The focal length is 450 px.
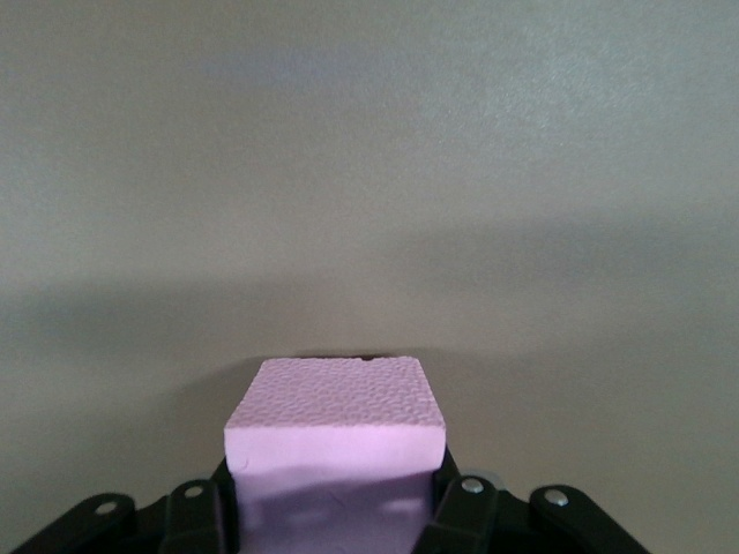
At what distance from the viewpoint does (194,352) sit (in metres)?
0.186

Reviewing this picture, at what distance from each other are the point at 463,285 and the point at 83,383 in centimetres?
16.5

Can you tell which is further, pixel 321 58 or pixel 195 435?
pixel 195 435

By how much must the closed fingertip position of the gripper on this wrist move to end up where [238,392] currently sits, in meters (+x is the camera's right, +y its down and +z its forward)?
(-0.046, -0.011, 0.026)

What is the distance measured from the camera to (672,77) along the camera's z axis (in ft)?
0.595

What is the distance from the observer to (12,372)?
182 millimetres

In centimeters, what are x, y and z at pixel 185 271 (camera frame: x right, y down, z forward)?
(-7.6, -0.3, 18.0)

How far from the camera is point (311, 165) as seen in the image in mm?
178

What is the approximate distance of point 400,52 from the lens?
173 mm

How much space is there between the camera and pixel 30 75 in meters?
0.164

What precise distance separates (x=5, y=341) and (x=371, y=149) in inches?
6.58

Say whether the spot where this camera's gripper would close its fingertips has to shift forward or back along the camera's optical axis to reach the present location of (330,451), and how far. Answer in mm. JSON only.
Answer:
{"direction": "back", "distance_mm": 44}

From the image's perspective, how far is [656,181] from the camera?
0.617ft

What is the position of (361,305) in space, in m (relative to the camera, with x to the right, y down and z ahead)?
(-0.004, 0.011, 0.189)

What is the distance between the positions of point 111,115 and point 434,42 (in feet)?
0.418

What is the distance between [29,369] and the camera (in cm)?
18.2

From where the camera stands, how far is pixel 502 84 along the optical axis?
0.582ft

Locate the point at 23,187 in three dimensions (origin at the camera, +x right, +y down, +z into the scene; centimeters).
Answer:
(-13.4, -3.5, 17.0)

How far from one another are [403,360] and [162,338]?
0.328 ft

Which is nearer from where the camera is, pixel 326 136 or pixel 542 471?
pixel 326 136

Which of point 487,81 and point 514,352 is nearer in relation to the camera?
point 487,81

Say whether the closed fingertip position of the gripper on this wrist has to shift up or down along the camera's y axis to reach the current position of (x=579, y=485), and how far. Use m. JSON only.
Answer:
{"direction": "down", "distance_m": 0.039}

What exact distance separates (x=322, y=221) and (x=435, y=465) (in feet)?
0.337

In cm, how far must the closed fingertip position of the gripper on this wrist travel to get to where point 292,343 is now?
4.7

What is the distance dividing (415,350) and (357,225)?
0.059 m
